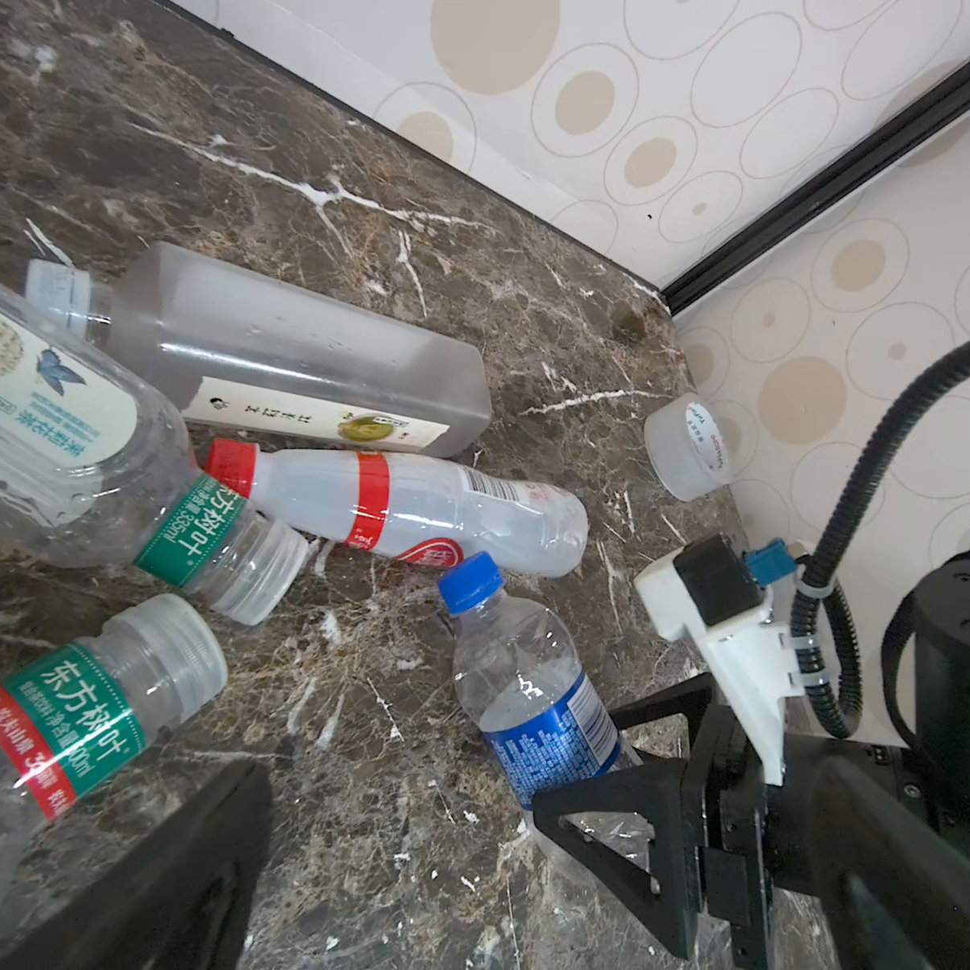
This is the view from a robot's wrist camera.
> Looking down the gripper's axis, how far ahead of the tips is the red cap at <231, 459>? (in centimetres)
15.4 centimetres
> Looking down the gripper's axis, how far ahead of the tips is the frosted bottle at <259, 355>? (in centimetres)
17.2 centimetres
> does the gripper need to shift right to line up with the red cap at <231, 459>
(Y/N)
N
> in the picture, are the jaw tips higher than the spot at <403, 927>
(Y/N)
Y
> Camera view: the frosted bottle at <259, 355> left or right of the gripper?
left
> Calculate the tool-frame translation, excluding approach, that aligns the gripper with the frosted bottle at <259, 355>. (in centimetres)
11.6 centimetres left, then 3.0 centimetres up
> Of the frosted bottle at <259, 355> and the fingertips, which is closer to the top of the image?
the frosted bottle at <259, 355>
